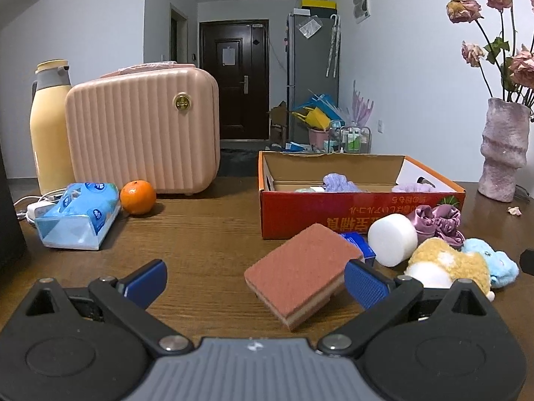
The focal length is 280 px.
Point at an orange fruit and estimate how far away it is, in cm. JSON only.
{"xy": [137, 196], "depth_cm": 42.9}
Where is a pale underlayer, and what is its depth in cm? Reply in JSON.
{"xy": [315, 304], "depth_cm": 23.1}
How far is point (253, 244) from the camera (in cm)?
36.9
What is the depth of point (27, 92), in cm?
237.6
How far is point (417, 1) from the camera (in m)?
1.042
